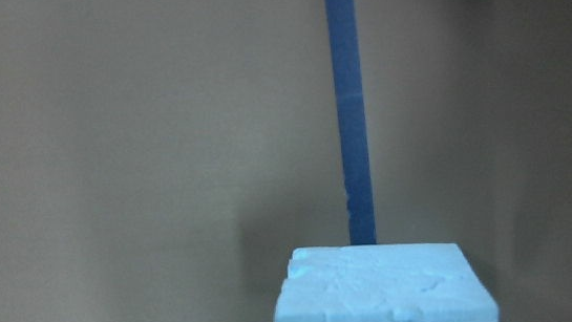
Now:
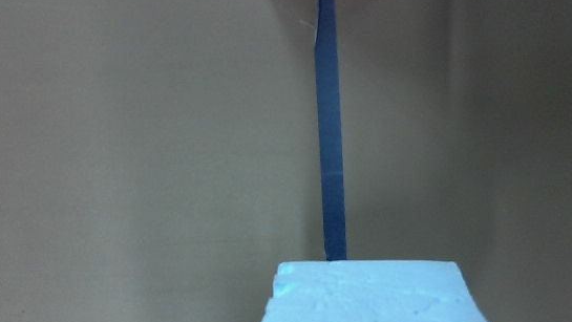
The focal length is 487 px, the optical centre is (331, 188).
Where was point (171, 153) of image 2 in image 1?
[152, 82]
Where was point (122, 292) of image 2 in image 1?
[110, 252]
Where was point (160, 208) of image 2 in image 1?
[145, 150]
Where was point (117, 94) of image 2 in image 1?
[80, 13]
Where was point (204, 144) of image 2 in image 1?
[191, 68]
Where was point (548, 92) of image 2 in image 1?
out of view
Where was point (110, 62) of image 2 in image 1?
out of view
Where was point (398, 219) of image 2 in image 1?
[432, 148]
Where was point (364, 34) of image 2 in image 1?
out of view
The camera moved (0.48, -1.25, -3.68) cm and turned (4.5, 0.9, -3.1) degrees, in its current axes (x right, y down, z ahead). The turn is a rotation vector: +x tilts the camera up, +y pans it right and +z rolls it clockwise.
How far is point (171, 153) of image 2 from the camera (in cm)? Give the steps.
Same point in image 1: (152, 82)
Lens distortion: small
Without the rotation = (152, 82) rotated by (-4.5, -0.9, 3.1) degrees = (151, 111)
Parallax in y = 111 - 153 = -42 px
Pixels from centre = 111 - 188 = -77 px
Depth = (focal length * move down - pixels from centre * move ahead) / parallax = (487 * (-1.25) - (-77) * (-3.68)) / (-42) = (-608.75 - 283.36) / (-42) = -892.11 / (-42) = 21.2 cm
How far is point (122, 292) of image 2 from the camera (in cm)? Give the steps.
Same point in image 1: (110, 252)
Lens distortion: small
Without the rotation = (110, 252) rotated by (-4.5, -0.9, 3.1) degrees = (94, 279)
Parallax in x = 94 - 122 = -28 px
Pixels from centre = 94 - 331 = -237 px
Depth = (focal length * move right - pixels from centre * move ahead) / parallax = (487 * 0.48 - (-237) * (-3.68)) / (-28) = (233.76 - 872.16) / (-28) = -638.4 / (-28) = 22.8 cm
